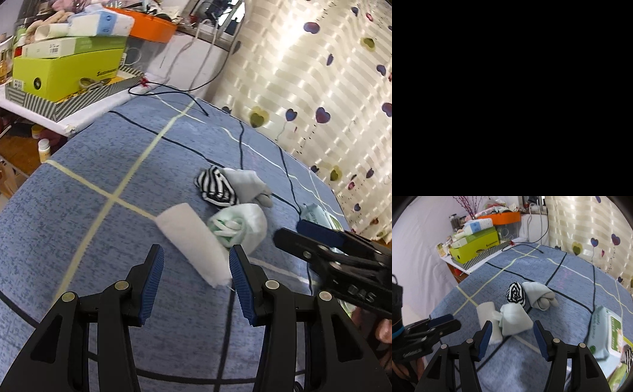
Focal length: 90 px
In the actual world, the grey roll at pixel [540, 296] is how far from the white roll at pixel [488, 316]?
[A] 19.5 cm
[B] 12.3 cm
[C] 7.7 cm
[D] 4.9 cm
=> B
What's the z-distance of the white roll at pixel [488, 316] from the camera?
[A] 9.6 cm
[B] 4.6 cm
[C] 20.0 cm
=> C
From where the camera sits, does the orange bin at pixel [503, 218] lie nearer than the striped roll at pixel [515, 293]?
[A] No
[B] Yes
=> A
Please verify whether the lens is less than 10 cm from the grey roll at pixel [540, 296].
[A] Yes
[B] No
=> B
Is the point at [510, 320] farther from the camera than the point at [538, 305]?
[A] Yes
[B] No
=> B
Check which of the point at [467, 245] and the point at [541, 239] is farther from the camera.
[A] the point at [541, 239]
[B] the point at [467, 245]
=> A
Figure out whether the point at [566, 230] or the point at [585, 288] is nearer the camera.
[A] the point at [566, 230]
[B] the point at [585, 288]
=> B
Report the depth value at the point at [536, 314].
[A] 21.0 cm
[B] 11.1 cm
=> A
